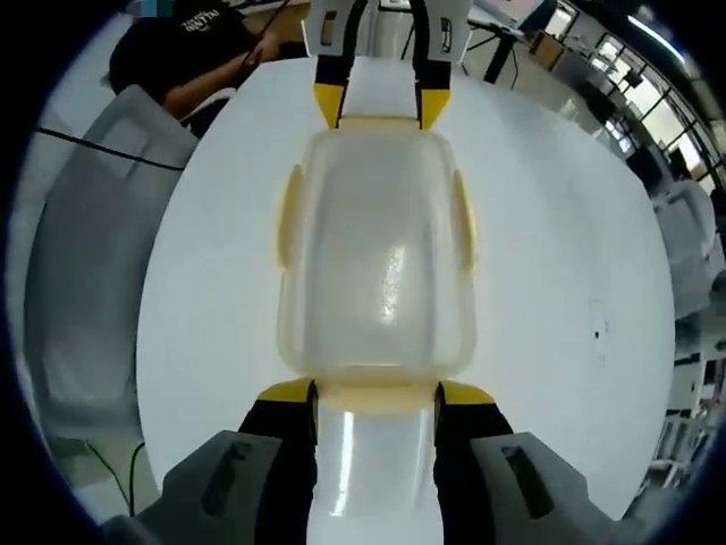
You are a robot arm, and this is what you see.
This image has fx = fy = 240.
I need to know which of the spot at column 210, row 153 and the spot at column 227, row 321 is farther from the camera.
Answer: spot at column 210, row 153
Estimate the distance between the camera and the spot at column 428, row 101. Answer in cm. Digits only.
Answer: 12.7
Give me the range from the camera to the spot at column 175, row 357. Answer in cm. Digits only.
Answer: 17.8
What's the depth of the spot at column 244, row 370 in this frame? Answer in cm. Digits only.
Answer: 18.5
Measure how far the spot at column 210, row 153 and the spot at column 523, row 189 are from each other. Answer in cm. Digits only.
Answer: 42.6
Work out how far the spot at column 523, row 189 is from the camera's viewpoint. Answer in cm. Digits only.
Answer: 25.9
